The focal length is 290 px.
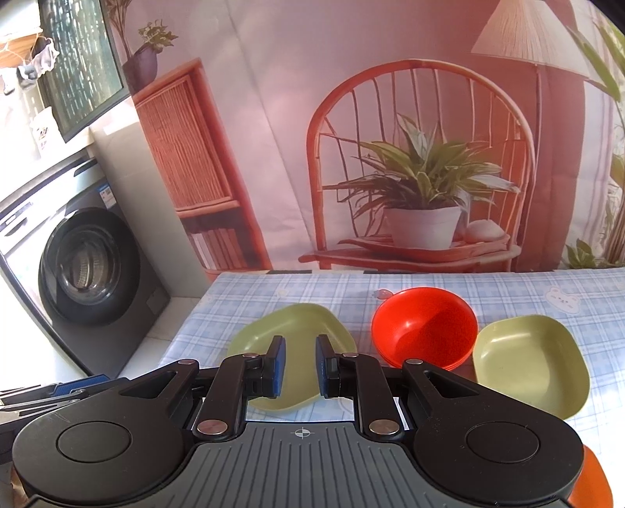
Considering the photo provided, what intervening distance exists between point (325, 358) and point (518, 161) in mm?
503

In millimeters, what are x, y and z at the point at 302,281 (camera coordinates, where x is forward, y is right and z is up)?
(510, 5, -14)

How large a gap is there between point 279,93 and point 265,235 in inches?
11.47

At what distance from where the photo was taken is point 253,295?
506 mm

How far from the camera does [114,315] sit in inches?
42.56

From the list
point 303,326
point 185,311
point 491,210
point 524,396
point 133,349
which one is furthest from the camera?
point 185,311

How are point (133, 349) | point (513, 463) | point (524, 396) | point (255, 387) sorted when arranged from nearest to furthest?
point (513, 463) < point (255, 387) < point (524, 396) < point (133, 349)

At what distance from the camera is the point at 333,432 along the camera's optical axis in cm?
5.5

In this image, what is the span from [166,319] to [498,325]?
1.424 m

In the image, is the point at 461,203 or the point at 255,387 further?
the point at 461,203

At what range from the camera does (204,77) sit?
414 millimetres

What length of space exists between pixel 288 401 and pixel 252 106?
0.457 m

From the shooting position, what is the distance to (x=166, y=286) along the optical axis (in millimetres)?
1461

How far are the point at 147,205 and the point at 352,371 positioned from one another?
1.313 m

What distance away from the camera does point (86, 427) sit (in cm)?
4.6

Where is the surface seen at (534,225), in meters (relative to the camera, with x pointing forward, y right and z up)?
(0.437, 0.468, 0.095)

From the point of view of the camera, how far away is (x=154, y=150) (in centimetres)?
54.2

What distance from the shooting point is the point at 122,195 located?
1.148 meters

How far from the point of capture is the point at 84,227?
3.160ft

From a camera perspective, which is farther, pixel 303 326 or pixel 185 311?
pixel 185 311

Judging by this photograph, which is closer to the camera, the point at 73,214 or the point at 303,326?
the point at 303,326

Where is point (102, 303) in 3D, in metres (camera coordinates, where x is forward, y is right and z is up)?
(1.031, -0.834, -0.129)

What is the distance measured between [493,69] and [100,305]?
1.419 m
